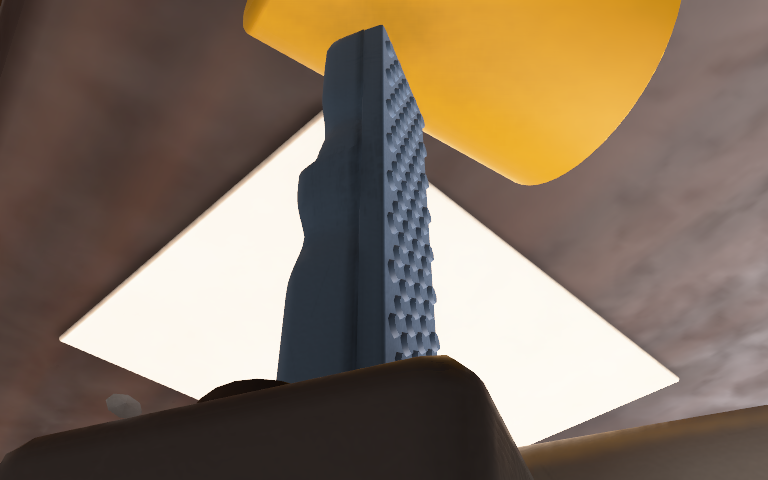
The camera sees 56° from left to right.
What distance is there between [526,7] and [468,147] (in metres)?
0.04

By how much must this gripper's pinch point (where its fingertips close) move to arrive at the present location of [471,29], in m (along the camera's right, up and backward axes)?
(0.013, 0.011, -0.012)

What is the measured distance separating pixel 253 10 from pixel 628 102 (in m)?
0.08

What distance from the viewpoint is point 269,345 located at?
32.8 cm

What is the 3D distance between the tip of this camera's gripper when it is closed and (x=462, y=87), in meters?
0.02

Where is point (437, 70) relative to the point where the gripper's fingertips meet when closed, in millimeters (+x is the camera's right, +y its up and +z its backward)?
(7, 4, -18)

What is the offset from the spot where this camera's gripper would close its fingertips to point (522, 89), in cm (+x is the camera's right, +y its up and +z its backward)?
(2.5, 0.0, -1.9)

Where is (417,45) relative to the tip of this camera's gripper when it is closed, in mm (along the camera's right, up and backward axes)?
(3, 8, -14)

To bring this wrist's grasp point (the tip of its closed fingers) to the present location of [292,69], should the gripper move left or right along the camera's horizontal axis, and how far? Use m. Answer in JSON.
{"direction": "left", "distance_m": 0.033}

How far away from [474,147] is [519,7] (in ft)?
0.12

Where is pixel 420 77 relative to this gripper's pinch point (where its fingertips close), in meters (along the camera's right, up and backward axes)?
(0.004, 0.003, -0.020)

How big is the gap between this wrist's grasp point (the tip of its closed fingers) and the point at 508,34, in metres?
0.03

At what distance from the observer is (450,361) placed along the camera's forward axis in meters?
0.04

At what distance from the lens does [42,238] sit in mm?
277

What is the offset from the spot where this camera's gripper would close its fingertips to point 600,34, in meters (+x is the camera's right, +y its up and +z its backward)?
(0.041, 0.011, -0.015)

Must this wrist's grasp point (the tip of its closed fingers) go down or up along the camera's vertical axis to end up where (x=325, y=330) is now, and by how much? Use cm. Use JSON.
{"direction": "down", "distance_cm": 4.2}

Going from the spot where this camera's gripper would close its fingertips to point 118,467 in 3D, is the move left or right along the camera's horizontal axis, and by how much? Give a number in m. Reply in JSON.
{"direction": "left", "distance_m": 0.019}

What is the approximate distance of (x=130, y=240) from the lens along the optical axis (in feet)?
0.92

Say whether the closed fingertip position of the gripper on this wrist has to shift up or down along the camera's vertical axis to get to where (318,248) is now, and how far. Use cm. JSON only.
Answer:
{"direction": "down", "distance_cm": 3.3}

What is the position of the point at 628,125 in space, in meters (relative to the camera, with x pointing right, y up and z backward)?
(0.083, 0.039, -0.244)
